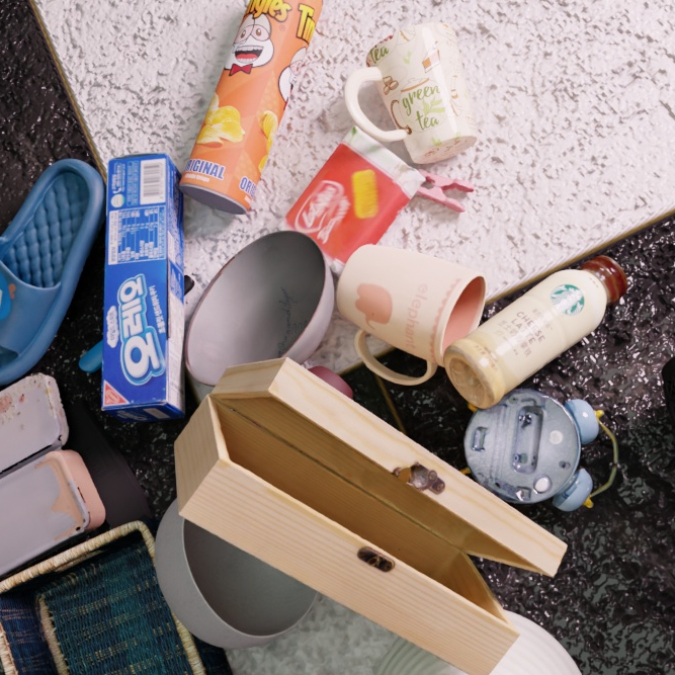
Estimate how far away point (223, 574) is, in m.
0.68
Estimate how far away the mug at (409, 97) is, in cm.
78.2
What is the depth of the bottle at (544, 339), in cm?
72.9
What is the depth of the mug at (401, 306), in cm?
76.0
